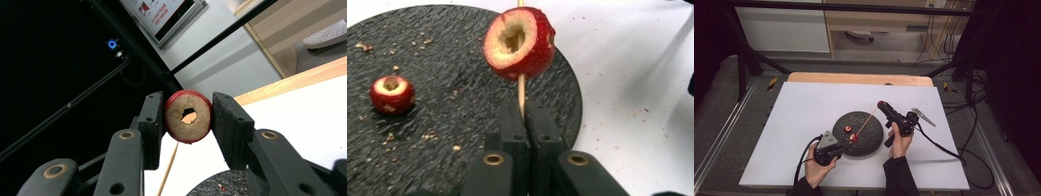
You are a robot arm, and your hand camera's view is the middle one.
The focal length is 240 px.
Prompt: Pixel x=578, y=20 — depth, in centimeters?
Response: ~32.6cm

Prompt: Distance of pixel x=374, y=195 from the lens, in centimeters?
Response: ~11.9cm

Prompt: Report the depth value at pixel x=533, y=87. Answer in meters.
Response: ~0.209m

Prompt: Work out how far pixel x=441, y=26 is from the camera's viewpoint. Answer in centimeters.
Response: ~23.8cm

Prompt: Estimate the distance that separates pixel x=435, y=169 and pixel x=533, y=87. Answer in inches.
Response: ~4.1in

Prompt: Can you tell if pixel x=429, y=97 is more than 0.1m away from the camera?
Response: Yes

